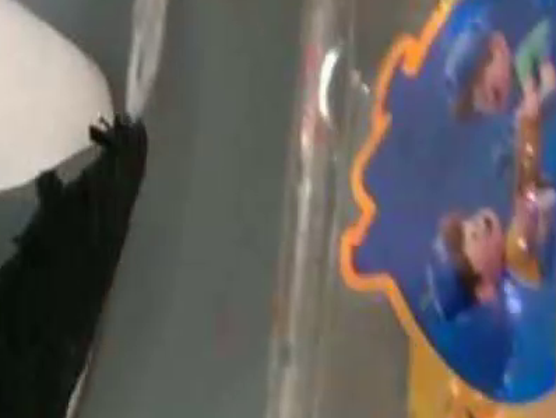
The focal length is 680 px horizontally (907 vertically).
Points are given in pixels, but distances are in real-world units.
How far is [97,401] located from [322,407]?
16.5cm

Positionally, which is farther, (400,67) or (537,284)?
(400,67)

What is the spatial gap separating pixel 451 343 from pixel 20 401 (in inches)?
2.91

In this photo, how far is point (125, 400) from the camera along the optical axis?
28.0 centimetres

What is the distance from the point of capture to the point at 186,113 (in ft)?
0.94

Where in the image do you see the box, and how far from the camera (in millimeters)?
(523, 200), 120 millimeters

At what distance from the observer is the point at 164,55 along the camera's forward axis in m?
0.31

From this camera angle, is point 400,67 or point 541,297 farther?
point 400,67

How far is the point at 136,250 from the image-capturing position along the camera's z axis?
0.29 metres

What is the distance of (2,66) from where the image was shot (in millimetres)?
292

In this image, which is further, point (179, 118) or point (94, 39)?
point (94, 39)

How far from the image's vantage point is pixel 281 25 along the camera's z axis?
243 mm

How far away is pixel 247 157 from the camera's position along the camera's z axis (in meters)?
0.24

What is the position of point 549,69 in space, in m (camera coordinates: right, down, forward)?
(0.051, -0.020, 0.121)

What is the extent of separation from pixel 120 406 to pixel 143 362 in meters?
0.02

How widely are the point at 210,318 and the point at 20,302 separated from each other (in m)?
0.15

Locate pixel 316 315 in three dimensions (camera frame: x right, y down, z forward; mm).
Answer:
(10, 19, 163)

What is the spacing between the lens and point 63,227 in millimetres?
106
